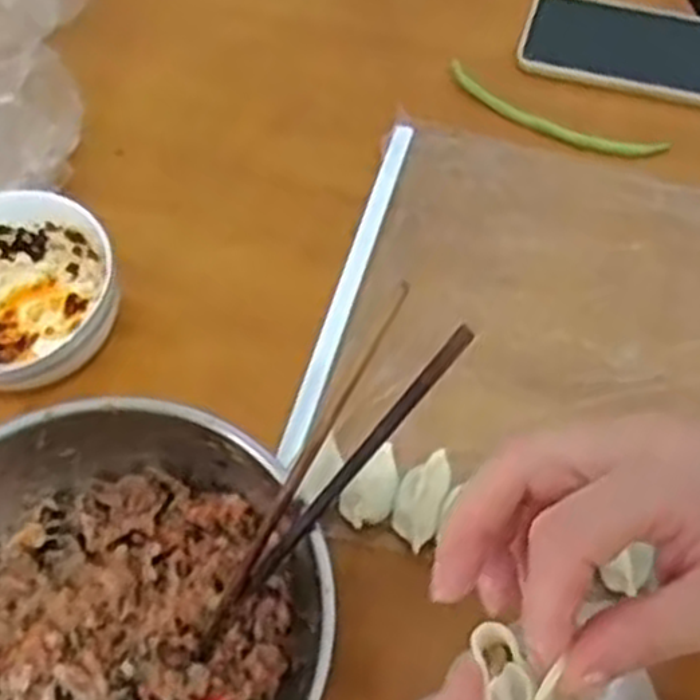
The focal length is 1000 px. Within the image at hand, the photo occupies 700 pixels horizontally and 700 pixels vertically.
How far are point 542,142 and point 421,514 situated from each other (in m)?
0.296

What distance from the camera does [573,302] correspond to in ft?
2.055

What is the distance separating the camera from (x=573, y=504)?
0.830 ft

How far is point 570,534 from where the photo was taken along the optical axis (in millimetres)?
249

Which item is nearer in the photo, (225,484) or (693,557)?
(693,557)

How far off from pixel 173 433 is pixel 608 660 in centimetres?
34.2

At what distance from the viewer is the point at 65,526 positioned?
572 millimetres

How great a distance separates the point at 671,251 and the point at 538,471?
423 mm

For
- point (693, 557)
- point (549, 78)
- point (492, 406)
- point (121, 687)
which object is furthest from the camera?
point (549, 78)

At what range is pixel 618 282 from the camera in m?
0.631

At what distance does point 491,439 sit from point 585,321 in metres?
0.100

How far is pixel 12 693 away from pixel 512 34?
1.797ft

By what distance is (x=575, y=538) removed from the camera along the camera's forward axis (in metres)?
0.247

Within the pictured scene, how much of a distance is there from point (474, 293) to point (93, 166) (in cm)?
28.9

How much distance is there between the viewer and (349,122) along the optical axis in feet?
2.373

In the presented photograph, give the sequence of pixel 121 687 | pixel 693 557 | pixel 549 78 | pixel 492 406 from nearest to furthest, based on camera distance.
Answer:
pixel 693 557, pixel 121 687, pixel 492 406, pixel 549 78

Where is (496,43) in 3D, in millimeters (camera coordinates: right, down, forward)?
(113, -230, 748)

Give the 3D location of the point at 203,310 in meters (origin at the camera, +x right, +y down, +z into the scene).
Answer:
(-0.094, -0.026, 0.683)

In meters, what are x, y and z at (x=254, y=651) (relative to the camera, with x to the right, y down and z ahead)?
(-0.048, 0.159, 0.535)

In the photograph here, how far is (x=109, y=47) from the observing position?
2.544 ft

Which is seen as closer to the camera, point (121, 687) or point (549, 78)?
point (121, 687)

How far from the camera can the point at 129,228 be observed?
2.331 feet

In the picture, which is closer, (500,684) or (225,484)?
(500,684)
